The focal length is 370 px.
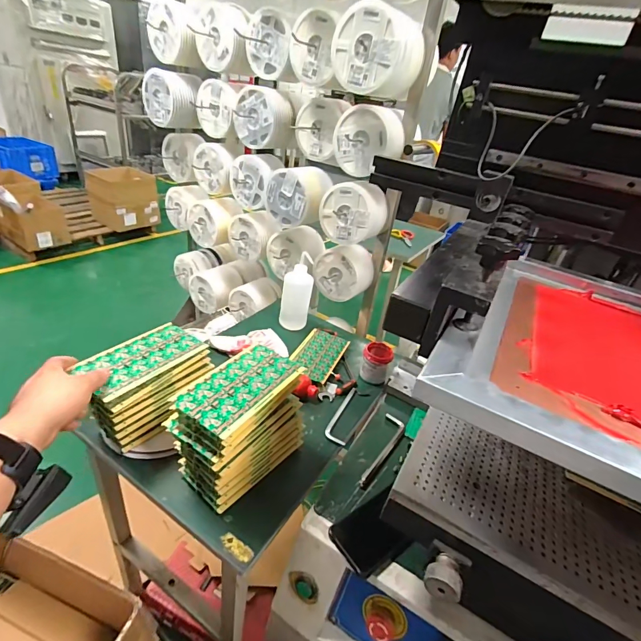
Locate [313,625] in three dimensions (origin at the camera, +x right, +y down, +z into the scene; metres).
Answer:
(-0.011, 0.452, 0.546)

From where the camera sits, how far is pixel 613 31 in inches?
20.64

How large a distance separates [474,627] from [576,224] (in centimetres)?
58.2

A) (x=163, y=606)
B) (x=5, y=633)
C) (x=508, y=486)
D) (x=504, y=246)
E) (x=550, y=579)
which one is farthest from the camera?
(x=163, y=606)

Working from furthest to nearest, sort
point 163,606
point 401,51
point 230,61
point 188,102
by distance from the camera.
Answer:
1. point 188,102
2. point 230,61
3. point 163,606
4. point 401,51

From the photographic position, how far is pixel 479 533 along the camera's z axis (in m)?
0.368

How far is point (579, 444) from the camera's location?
0.241 m

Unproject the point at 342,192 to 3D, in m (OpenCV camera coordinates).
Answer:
(0.065, -0.376, 1.084)

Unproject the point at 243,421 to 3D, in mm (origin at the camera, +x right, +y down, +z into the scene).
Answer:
(-98, 129, 467)

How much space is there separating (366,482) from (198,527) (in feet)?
0.870

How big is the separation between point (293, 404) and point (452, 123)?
543mm

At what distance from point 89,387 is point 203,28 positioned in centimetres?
128.2

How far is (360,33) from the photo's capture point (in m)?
0.859

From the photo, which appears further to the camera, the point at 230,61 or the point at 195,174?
the point at 195,174

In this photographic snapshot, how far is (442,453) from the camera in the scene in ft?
1.465

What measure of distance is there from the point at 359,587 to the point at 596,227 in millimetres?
677

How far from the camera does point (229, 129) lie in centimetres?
127.9

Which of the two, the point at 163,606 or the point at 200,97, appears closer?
the point at 163,606

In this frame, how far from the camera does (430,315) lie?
32.6 cm

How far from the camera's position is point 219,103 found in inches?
50.48

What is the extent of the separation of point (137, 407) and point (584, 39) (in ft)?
2.858

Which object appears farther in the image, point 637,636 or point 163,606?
point 163,606

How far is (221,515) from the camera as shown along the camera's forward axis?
51.6 centimetres
